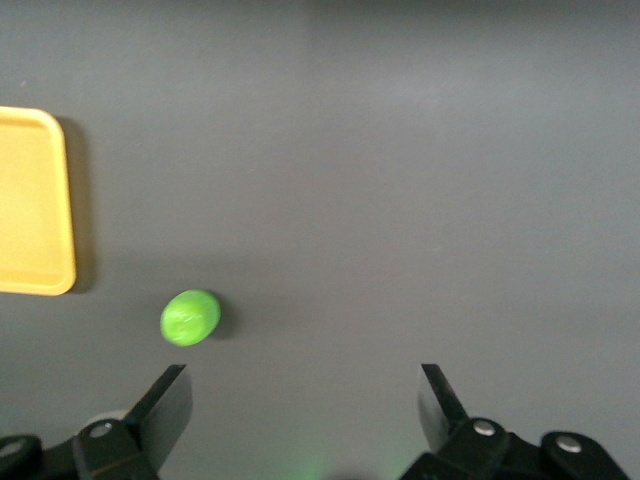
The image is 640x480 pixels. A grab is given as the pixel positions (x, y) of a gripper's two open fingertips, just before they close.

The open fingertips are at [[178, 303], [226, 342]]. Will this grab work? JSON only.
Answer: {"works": false, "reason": "finger_hits_object"}

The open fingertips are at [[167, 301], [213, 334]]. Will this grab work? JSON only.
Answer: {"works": true}

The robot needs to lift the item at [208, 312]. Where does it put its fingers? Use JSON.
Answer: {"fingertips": [[165, 298], [214, 337]]}

